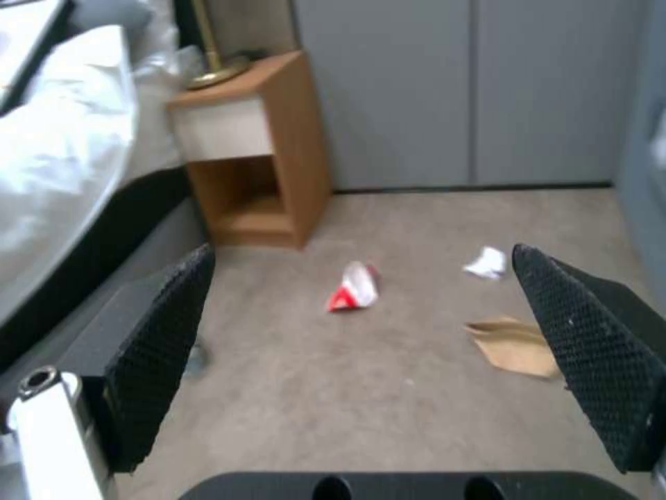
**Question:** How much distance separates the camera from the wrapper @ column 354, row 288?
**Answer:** 0.941 m.

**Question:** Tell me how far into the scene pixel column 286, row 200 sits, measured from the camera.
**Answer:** 1.101 m.

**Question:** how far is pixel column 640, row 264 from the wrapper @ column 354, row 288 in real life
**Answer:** 0.697 m.

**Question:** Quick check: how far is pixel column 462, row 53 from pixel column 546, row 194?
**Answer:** 0.455 m.

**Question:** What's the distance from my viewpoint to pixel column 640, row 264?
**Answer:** 0.809 m.

